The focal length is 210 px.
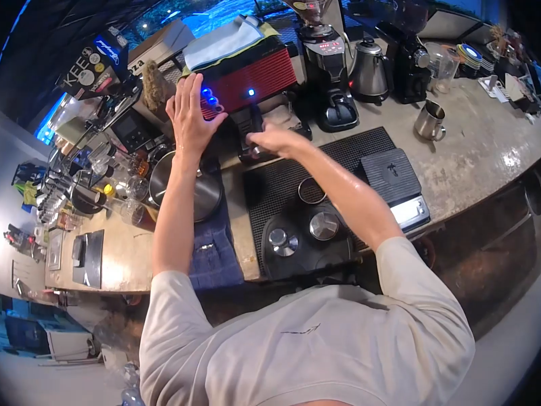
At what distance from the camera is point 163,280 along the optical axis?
283mm

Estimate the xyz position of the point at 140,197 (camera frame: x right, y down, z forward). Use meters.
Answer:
(-0.382, -0.017, 0.529)

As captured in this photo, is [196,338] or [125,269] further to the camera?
[125,269]

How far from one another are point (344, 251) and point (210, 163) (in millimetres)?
477

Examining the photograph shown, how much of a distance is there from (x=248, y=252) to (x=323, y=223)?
0.665 ft

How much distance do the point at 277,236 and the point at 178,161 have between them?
0.809 ft

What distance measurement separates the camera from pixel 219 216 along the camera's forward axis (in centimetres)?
57.5

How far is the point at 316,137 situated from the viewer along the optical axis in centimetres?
56.5

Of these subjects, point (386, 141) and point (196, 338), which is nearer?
point (196, 338)

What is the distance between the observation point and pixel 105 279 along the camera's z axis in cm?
65.7

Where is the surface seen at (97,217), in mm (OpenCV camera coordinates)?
(-910, 81, 820)

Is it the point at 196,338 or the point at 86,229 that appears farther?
the point at 86,229

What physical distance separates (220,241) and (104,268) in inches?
25.26

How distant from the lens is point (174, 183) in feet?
1.186

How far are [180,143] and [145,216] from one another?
258 millimetres

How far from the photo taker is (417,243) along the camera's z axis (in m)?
1.057

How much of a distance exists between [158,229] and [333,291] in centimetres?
36.6

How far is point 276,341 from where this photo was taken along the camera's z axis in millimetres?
211

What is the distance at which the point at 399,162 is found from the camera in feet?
1.410

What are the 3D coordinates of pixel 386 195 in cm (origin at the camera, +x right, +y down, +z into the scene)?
(26.6, -1.7, 42.3)

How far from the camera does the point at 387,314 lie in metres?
0.198

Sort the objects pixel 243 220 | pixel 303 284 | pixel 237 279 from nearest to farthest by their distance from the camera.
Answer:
pixel 237 279
pixel 243 220
pixel 303 284

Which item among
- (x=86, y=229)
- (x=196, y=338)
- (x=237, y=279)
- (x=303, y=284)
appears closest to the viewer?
(x=196, y=338)
